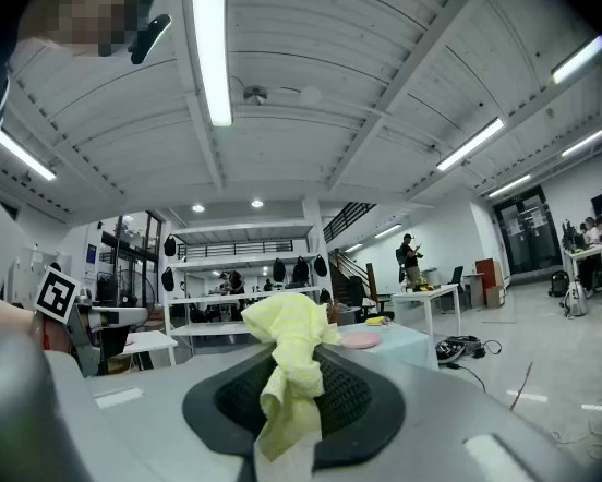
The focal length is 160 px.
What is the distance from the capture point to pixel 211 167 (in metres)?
1.973

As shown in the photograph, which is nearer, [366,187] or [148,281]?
[366,187]

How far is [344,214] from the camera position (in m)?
6.478

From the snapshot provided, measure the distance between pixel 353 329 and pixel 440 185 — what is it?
4.039 metres

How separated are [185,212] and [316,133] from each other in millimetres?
5579

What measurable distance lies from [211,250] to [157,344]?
6600mm

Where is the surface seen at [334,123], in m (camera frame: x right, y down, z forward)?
(0.418, -1.481, 1.863)

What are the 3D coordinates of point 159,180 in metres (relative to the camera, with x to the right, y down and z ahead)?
(-2.243, -1.034, 2.108)

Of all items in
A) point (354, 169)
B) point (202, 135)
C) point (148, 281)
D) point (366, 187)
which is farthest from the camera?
point (148, 281)

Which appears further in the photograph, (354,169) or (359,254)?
(359,254)

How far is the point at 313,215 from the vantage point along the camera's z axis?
2808mm

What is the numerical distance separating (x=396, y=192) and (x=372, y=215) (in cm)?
131.0

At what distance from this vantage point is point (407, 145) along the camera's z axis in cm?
218.3

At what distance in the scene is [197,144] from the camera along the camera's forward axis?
1.761 metres

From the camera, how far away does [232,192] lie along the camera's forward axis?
8.572ft

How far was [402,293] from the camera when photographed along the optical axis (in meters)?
1.953

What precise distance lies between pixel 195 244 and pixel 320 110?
2500 millimetres

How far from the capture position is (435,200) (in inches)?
149.07

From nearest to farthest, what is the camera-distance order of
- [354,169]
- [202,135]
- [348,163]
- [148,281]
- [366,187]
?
[202,135] < [348,163] < [354,169] < [366,187] < [148,281]

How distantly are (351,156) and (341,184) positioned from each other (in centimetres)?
98.1

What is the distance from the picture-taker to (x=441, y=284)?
351.6 cm

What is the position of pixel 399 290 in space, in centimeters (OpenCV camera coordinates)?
(330.7, 159.0, 487.3)

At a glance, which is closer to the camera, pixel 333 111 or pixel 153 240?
pixel 333 111
